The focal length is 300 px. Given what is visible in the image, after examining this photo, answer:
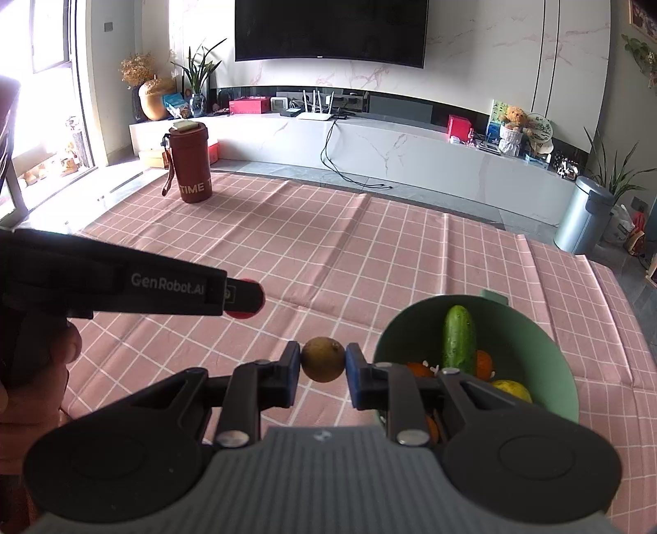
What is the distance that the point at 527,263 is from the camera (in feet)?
1.505

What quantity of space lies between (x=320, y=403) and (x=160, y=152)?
2198 mm

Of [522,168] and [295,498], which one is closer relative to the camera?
[295,498]

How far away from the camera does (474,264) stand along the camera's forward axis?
0.451 m

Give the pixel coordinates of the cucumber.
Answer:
[459, 339]

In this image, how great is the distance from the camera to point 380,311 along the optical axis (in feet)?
1.197

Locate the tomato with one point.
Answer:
[247,316]

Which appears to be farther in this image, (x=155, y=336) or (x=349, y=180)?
(x=349, y=180)

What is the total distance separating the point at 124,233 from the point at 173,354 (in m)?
0.329

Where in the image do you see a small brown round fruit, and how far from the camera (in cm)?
(322,358), 12.7 cm

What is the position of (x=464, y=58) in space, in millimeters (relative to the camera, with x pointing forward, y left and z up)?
(1282, -794, 1235)

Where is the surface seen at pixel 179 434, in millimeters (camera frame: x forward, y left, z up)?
(54, 31, -34)

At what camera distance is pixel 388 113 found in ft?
5.533

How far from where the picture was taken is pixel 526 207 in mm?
1463

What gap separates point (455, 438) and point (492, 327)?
0.264 meters

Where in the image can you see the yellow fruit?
(513,389)

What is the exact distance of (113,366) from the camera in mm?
282

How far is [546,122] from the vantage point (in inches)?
50.33

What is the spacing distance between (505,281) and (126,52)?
2997 mm

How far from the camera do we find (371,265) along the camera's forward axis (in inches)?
17.21

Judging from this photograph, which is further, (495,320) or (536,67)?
(536,67)
